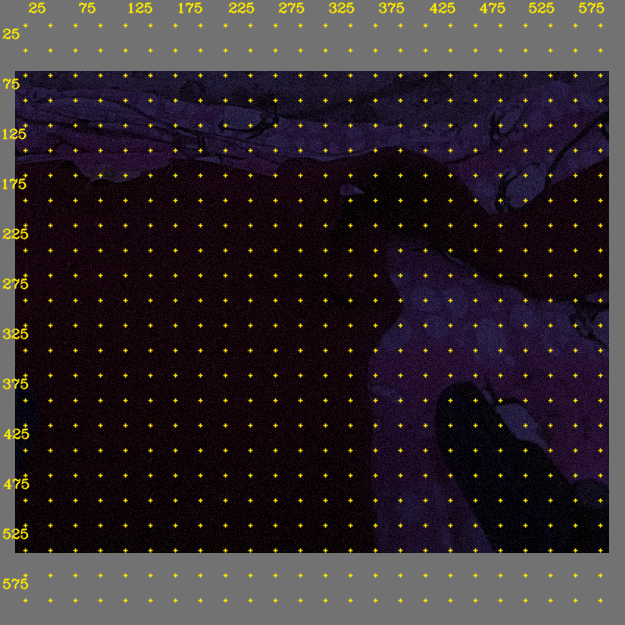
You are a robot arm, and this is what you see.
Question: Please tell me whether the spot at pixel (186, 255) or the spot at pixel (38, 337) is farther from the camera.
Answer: spot at pixel (186, 255)

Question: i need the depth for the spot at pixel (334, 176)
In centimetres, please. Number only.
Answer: 24.2

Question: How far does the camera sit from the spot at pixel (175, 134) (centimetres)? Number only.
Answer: 40.9

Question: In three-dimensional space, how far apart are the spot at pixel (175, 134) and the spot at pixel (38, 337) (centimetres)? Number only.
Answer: 25.2

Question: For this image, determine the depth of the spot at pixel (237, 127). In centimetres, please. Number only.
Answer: 41.8

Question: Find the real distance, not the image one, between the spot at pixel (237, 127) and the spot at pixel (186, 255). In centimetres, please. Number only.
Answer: 18.4

